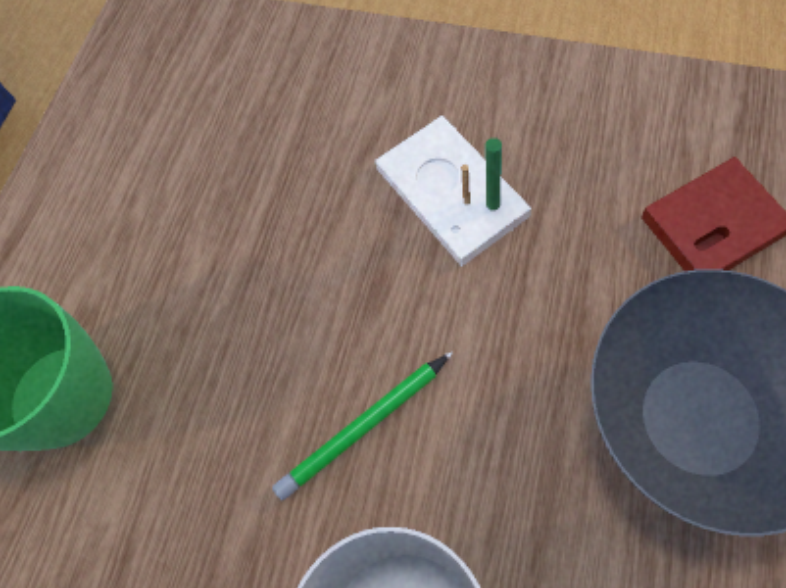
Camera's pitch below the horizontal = 67 deg
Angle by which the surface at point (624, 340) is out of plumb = 31 deg
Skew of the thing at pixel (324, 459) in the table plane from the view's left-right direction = 38 deg
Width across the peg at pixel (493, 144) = 0.3 inches
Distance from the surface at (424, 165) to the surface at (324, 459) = 7.0 inches
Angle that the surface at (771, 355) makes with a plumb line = 40 deg
